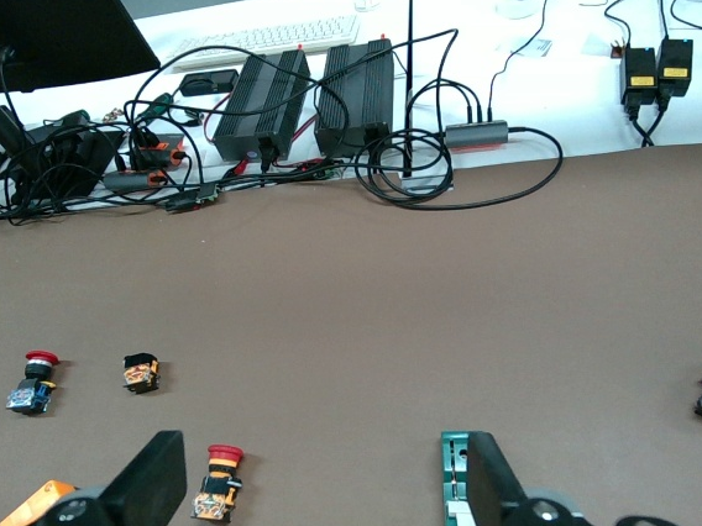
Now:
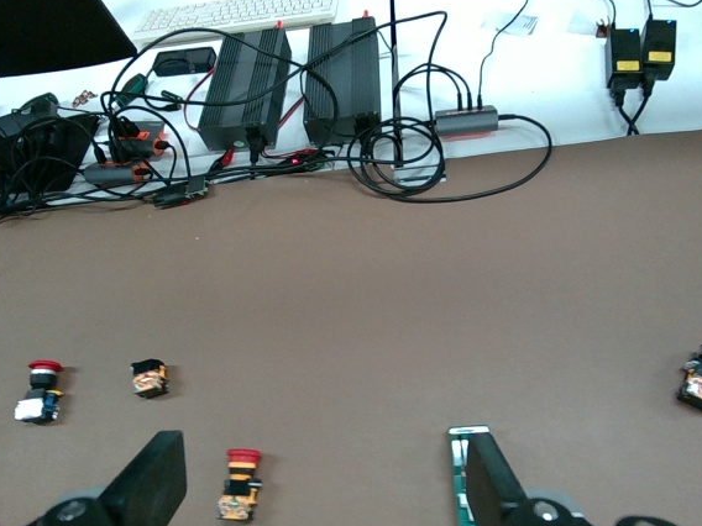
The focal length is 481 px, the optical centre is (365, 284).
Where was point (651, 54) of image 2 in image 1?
[667, 71]
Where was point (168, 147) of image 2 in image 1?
[185, 157]
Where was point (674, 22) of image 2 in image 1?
[690, 41]
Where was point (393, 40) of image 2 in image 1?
[409, 62]
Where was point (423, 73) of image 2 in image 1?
[434, 88]
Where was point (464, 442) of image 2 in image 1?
[456, 448]
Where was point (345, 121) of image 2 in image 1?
[355, 132]
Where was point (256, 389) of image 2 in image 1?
[246, 388]
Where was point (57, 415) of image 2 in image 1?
[47, 407]
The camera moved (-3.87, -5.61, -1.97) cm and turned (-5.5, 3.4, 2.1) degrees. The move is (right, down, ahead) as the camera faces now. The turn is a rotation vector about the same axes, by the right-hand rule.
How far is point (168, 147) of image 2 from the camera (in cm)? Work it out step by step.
Match in image 1: (185, 157)
Lens distortion: small
With the camera's turn undone = (185, 157) rotated by (5.5, -3.4, -2.1) degrees = (140, 110)
Disparity in y = 110 - 147 = -37 px
Pixels from centre = 110 - 284 = -174 px
Depth = (focal length * move down - pixels from centre * move ahead) / disparity = (481 * (-5.61) - (-174) * (-1.97)) / (-37) = (-2698.41 - 342.78) / (-37) = -3041.19 / (-37) = 82.2 cm
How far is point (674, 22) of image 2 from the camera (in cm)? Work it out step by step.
Match in image 1: (690, 41)
Lens distortion: small
With the camera's turn undone = (690, 41) rotated by (5.5, -3.4, -2.1) degrees = (656, -21)
Disparity in y = -21 - 22 = -43 px
Pixels from centre = -21 - 284 = -305 px
Depth = (focal length * move down - pixels from centre * move ahead) / disparity = (481 * (-5.61) - (-305) * (-1.97)) / (-43) = (-2698.41 - 600.85) / (-43) = -3299.26 / (-43) = 76.7 cm
